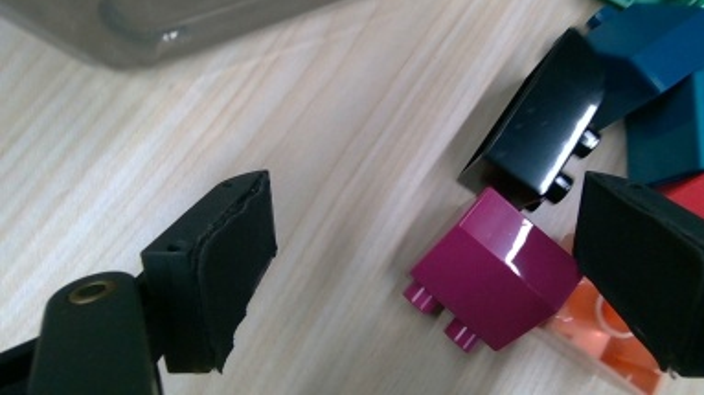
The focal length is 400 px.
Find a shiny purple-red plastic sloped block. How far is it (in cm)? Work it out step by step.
Position in the image: (497, 272)
Endpoints: (444, 236), (539, 323)
Size in the image = √((539 − 444)² + (323 − 236)²) = 129 px
Actual size ≈ 3.3 cm
Depth = focal length × actual size / size in the image = 400 × 3.3 / 129 = 10.2 cm
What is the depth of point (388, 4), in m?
0.149
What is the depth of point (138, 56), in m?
0.138
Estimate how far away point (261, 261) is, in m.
0.089
